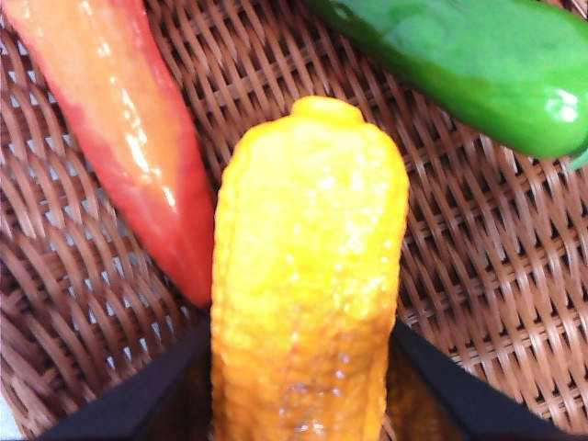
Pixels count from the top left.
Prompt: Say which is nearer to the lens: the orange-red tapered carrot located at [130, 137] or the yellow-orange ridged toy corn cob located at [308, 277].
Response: The yellow-orange ridged toy corn cob is the nearer one.

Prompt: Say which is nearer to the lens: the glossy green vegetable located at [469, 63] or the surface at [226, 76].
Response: The glossy green vegetable located at [469, 63] is the nearer one.

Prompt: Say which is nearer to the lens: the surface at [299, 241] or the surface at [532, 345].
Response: The surface at [299, 241] is the nearer one.

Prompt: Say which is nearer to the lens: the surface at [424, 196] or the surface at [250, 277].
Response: The surface at [250, 277] is the nearer one.

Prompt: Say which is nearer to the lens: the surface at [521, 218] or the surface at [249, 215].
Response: The surface at [249, 215] is the nearer one.

